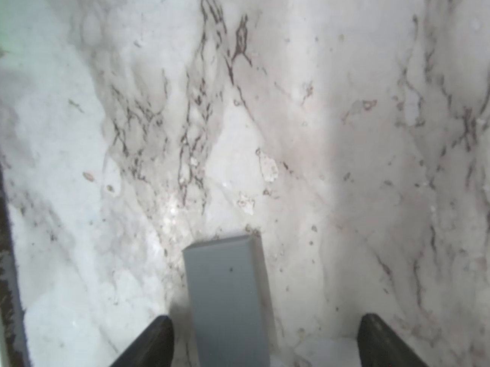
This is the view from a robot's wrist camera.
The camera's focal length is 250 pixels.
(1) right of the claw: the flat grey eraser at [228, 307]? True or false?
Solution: False.
